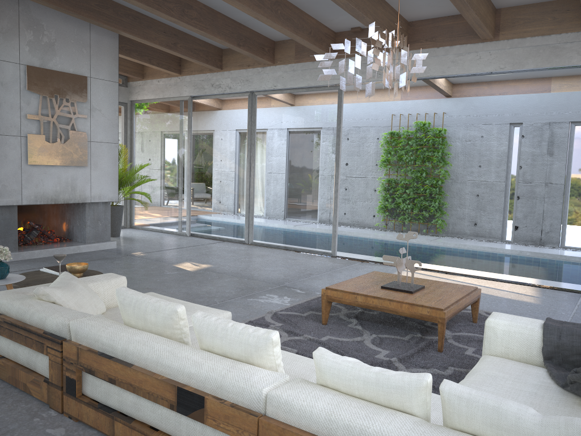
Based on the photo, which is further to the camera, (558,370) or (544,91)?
(544,91)

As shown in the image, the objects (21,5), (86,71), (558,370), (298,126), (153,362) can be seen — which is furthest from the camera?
(298,126)

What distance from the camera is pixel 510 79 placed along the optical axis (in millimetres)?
10370

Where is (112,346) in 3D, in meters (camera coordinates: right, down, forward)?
(-0.89, 0.64, 2.52)

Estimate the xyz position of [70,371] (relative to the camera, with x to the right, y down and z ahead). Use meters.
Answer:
(-1.17, 0.82, 2.69)

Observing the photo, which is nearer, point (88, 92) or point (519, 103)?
point (88, 92)

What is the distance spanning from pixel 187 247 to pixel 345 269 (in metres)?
2.92

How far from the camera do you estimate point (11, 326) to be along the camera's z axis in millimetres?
3028

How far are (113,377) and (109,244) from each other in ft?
20.0

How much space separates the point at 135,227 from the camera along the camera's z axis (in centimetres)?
1091

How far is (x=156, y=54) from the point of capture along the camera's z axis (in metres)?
9.22

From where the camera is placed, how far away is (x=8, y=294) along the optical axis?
3.22 metres

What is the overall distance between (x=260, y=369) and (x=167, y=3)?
577 cm

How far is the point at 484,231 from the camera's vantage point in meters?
10.8

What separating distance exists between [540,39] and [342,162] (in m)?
6.80

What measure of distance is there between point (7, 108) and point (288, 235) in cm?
459

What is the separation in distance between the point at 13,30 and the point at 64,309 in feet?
17.7

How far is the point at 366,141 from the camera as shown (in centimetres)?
1227

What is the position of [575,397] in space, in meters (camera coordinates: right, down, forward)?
(1.41, 0.88, 2.48)

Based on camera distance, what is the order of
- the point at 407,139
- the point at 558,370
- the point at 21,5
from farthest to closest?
the point at 407,139, the point at 21,5, the point at 558,370

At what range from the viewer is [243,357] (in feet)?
7.37

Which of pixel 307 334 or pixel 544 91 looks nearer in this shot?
pixel 307 334

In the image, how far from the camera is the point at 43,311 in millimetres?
2925
